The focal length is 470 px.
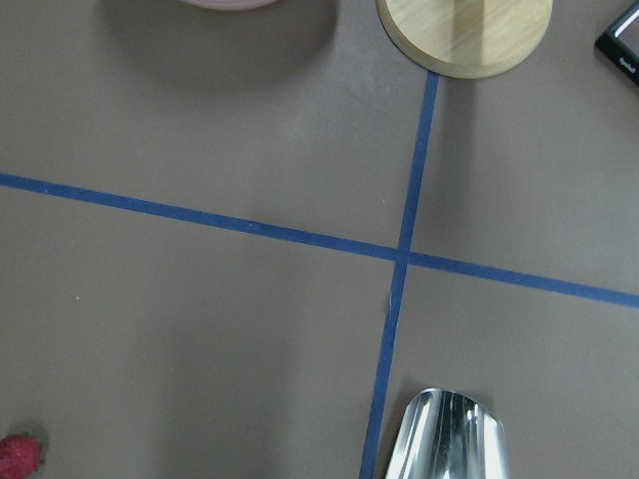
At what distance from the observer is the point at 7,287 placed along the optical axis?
367 mm

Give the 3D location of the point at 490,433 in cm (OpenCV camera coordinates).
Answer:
(12.5, 14.1, 34.5)

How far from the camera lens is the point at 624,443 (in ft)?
1.17

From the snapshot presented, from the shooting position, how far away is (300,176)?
382 millimetres

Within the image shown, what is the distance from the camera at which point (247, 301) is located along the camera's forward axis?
1.207ft

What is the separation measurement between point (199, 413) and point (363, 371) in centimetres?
12.7

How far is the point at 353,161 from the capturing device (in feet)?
1.26

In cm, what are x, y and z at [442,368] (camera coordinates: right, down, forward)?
(9.4, 9.9, 36.2)

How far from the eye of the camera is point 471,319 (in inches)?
14.46

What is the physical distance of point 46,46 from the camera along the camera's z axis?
1.296 ft

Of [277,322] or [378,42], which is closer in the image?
[277,322]

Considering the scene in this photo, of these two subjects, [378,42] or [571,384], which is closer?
[571,384]

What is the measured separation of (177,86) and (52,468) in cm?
30.7

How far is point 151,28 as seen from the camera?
39.8cm

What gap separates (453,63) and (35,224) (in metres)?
0.36

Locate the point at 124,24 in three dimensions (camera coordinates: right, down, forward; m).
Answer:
(-0.164, -0.181, 0.399)

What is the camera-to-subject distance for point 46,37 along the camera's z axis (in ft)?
1.30

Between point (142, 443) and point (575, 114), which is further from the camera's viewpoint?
point (575, 114)

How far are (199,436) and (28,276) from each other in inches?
7.11

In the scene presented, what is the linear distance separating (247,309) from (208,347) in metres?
0.04
